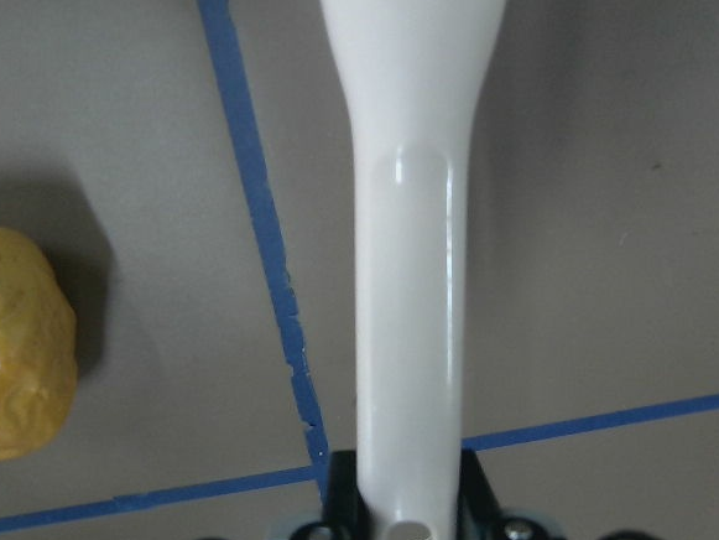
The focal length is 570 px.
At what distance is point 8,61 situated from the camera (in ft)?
0.606

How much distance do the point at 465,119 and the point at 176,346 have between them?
0.168m

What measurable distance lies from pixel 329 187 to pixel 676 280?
155 mm

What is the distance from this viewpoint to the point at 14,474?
265 mm

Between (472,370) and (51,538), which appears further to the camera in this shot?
(51,538)

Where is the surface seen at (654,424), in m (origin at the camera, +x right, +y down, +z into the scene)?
(0.148, 0.077, 0.287)

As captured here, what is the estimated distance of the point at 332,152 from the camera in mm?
208

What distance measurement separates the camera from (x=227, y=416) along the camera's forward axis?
260 millimetres

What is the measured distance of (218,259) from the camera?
224mm

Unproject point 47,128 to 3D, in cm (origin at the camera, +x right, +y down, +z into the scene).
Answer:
(-10.6, -4.8, 19.6)

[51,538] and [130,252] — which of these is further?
[51,538]

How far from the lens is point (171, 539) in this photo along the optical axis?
0.294m

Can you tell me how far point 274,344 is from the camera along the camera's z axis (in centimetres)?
24.4

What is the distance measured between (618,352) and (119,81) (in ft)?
0.766

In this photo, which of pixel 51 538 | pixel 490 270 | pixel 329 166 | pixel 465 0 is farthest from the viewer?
pixel 51 538

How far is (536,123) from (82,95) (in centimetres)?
15.8

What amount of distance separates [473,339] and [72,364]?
163 mm

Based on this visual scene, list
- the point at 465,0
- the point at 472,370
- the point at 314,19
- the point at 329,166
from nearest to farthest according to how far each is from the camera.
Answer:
the point at 465,0 → the point at 314,19 → the point at 329,166 → the point at 472,370

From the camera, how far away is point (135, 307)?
0.230 meters

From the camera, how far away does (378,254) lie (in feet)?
0.398

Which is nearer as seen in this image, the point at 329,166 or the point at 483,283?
the point at 329,166

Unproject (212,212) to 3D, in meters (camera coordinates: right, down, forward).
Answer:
(-0.055, -0.021, 0.215)

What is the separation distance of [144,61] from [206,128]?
0.028 meters
